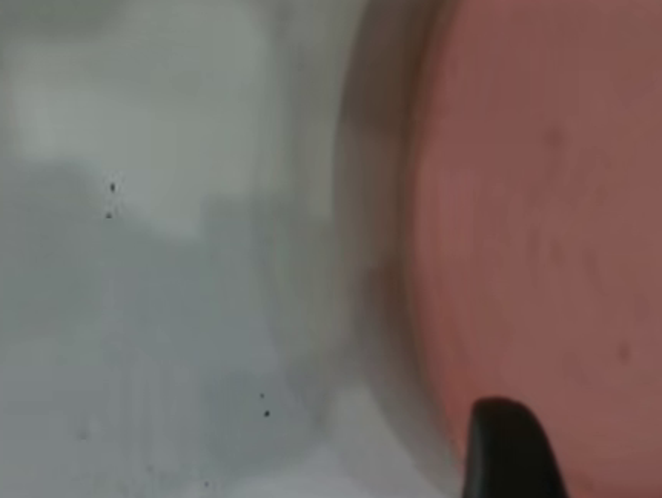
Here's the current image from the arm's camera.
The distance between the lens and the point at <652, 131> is 23.3 centimetres.
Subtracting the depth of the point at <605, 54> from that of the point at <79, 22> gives -4.9 centimetres.
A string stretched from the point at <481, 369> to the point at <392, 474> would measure 3.2 centimetres.
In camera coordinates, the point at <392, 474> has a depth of 22.1 centimetres.
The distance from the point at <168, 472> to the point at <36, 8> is 9.6 centimetres.
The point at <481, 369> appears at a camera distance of 22.1 centimetres.
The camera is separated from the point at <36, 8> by 17.0 centimetres.
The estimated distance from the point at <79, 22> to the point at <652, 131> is 13.8 centimetres.
